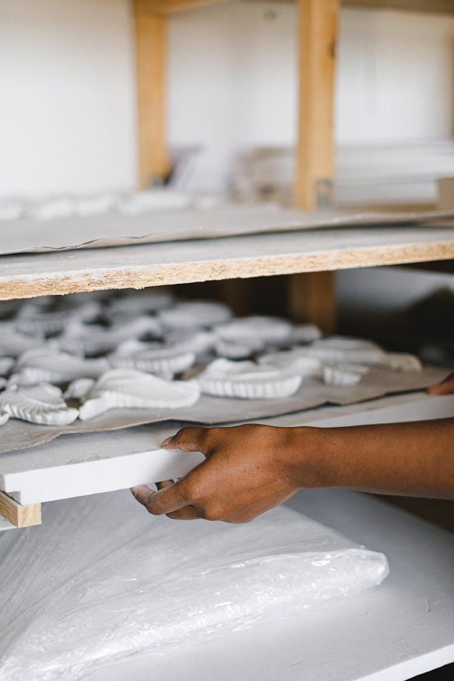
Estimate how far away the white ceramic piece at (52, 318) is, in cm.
166.1
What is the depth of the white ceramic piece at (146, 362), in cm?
133.1
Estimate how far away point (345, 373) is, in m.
1.287
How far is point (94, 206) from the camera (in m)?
1.902
